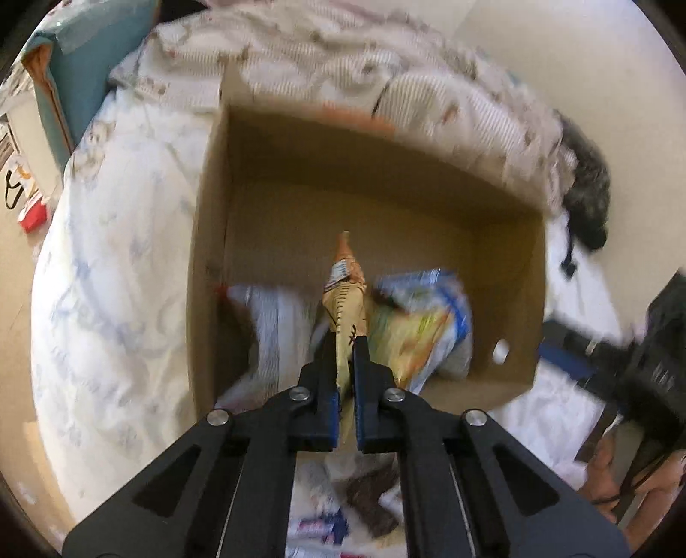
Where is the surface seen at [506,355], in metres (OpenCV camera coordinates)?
(0.173, 0.086, 0.235)

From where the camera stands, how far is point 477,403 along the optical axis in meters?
0.184

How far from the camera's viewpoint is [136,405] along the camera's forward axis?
0.144 metres

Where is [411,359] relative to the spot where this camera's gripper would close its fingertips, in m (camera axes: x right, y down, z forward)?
(0.045, 0.022, 0.037)

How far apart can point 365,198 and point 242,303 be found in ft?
0.478

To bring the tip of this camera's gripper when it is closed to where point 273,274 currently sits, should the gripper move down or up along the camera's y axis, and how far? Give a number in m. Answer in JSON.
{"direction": "up", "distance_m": 0.036}

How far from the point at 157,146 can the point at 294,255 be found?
26.0 centimetres

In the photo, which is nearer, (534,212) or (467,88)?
(534,212)

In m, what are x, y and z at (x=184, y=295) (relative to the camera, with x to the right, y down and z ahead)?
(-0.141, 0.018, 0.202)

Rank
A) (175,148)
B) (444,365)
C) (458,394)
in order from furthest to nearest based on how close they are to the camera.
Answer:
(175,148)
(444,365)
(458,394)

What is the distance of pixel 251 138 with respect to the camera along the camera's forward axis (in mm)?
136

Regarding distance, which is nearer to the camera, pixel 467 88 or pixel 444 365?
pixel 444 365

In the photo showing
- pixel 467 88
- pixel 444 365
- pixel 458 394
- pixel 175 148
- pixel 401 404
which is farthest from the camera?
pixel 467 88

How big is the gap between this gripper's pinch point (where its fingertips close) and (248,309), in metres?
0.069

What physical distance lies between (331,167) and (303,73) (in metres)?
0.352

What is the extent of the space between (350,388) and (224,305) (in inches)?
5.10

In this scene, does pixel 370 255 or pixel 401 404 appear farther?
pixel 370 255

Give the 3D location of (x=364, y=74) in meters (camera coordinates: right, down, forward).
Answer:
(0.033, -0.339, 0.351)

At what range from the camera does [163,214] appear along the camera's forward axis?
0.225m

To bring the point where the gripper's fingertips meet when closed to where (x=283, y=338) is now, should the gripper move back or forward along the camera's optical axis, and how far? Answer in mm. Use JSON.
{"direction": "forward", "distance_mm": 26}

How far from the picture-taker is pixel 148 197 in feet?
0.737

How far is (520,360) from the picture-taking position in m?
0.216

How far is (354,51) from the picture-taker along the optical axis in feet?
1.213

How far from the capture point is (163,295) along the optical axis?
195 mm

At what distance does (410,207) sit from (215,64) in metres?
0.438

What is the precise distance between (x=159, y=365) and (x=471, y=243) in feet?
1.139

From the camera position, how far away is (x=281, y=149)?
6.04 inches
